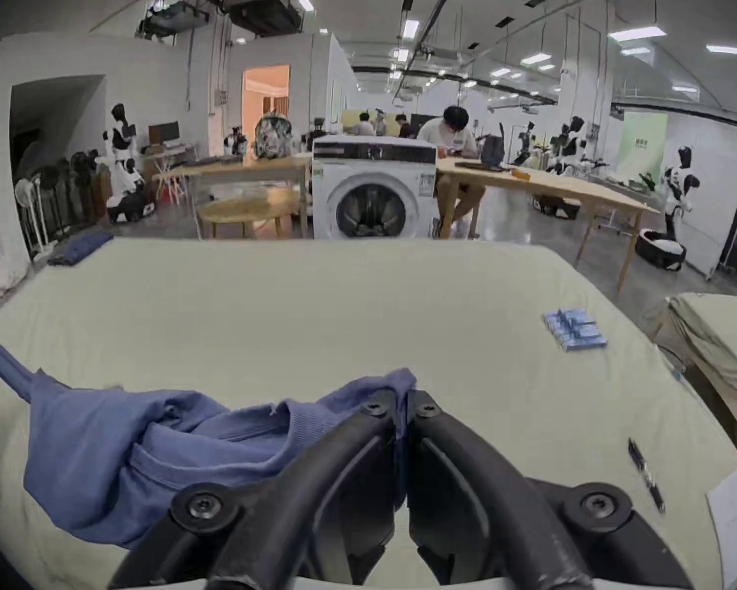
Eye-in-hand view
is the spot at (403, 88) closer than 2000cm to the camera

yes

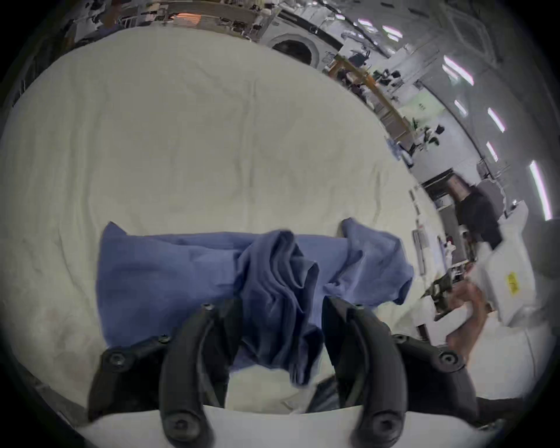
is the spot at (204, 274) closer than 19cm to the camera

yes

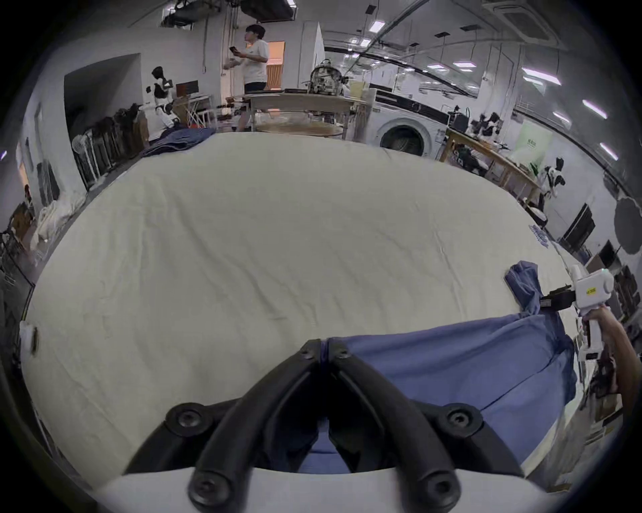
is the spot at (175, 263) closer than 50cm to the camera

yes

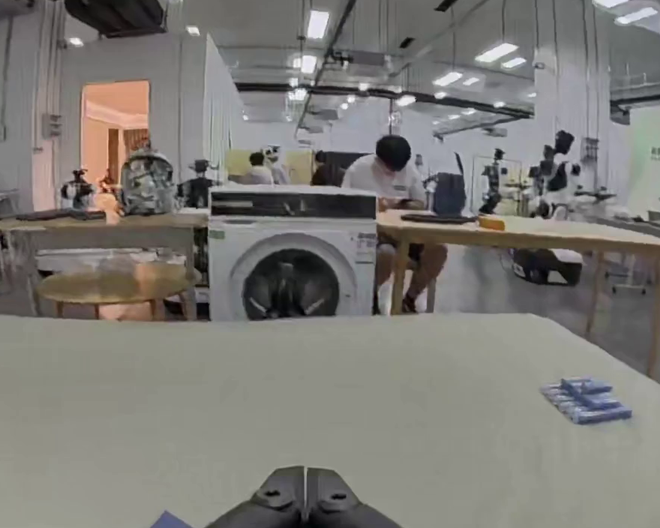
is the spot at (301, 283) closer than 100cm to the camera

no

